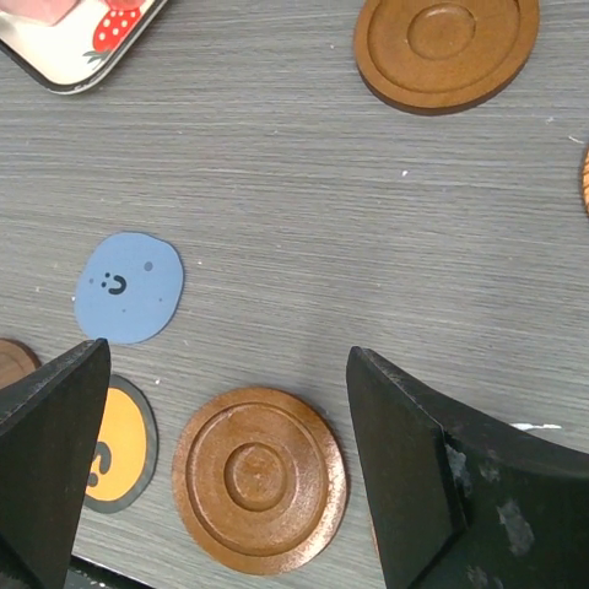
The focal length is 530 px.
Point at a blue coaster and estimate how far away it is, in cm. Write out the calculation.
Location: (131, 281)
Edges: (113, 342), (145, 235)
Apparent span = √((145 - 113)² + (342 - 235)²) = 112 px
True span ≈ 8.0 cm
Distance = focal length × true span / apparent span = 530 × 8.0 / 112 = 37.9 cm
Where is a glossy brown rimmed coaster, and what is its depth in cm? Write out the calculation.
Location: (258, 459)
Edges: (173, 481), (346, 481)
Apparent span = 346 - 173 = 173 px
True span ≈ 10.8 cm
Distance = focal length × true span / apparent span = 530 × 10.8 / 173 = 33.1 cm
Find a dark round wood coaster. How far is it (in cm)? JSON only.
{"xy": [1, 361], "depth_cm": 40.1}
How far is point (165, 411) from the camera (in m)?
0.357
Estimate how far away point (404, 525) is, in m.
0.100
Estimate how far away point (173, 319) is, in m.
0.366
